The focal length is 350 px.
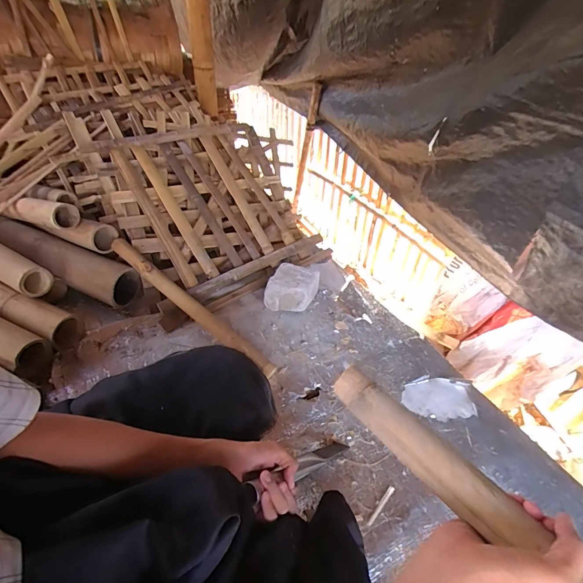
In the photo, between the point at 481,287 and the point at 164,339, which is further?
the point at 481,287

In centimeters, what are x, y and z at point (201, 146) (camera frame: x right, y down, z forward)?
(-29.0, -46.5, 112.4)

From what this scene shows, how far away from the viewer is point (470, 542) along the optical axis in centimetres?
31.9

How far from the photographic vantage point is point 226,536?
352 mm

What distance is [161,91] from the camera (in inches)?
49.51

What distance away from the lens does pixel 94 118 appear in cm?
105.8

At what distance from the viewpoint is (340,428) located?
2.343 feet

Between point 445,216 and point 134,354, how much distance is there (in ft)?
3.69

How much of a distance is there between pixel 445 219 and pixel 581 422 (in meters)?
0.85

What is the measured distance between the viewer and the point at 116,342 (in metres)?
0.81

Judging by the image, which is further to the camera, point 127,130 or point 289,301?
point 127,130

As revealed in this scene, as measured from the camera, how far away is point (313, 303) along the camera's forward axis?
98.2 centimetres

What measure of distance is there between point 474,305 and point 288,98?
178.7cm

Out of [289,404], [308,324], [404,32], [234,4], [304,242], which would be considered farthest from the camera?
[234,4]

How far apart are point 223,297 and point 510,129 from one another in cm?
92.7

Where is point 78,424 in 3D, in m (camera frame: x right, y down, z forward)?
(-0.275, 0.171, 0.455)

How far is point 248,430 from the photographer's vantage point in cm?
54.5

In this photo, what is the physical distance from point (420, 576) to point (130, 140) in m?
1.11

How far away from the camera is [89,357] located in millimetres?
773

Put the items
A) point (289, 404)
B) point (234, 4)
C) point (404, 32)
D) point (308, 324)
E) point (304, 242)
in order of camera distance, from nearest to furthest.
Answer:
point (289, 404) < point (308, 324) < point (304, 242) < point (404, 32) < point (234, 4)

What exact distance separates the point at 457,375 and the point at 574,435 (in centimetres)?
78.8

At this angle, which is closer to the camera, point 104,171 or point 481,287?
point 104,171

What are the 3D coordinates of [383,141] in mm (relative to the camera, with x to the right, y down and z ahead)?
(376, -616, 1434)
